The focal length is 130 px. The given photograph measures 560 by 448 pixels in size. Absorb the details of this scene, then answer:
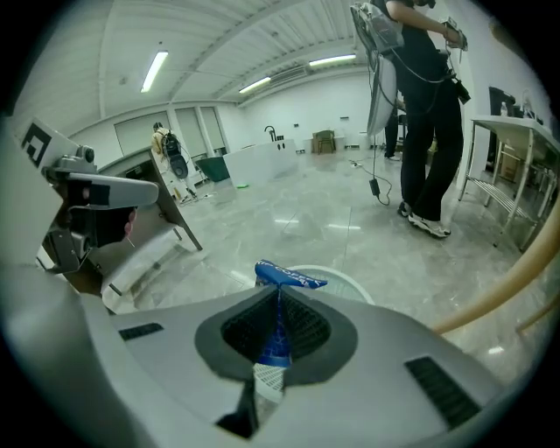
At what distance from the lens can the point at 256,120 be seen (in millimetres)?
4611

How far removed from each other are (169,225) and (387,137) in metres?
3.372

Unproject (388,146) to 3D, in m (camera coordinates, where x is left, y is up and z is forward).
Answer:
(-2.028, 1.427, 1.849)

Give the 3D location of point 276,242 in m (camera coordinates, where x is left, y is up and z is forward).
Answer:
(0.015, -0.120, 0.792)

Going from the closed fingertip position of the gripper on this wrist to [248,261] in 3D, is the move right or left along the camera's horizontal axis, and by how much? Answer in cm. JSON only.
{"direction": "left", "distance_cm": 16.2}

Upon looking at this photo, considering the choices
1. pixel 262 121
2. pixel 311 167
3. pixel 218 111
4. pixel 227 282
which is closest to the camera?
pixel 227 282

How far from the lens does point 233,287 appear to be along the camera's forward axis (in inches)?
23.07

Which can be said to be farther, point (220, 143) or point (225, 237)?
point (220, 143)

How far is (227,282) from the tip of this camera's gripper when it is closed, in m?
0.625

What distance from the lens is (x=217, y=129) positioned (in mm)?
4019

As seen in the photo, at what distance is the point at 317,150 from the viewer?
12.152 ft

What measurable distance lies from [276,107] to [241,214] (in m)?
5.106

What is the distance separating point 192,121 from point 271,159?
376.9 centimetres

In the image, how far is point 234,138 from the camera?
178.31 inches

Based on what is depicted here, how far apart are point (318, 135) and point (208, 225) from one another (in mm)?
3905

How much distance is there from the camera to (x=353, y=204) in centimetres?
96.4

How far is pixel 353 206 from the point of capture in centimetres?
92.8

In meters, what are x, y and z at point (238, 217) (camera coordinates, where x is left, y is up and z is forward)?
(0.378, 0.051, 1.190)

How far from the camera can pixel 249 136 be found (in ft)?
16.922

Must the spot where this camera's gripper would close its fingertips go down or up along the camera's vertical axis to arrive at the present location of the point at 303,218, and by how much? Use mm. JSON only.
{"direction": "up", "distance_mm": 87}

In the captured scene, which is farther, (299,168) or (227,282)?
(299,168)

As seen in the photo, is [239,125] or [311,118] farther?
[239,125]

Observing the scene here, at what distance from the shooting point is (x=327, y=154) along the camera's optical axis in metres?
3.200

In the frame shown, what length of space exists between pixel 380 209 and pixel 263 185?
4.782 ft

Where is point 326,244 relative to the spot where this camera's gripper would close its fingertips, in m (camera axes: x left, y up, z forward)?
(-0.264, -0.064, 0.583)

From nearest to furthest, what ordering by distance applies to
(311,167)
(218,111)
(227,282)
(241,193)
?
(227,282) → (241,193) → (311,167) → (218,111)

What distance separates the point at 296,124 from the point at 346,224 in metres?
4.942
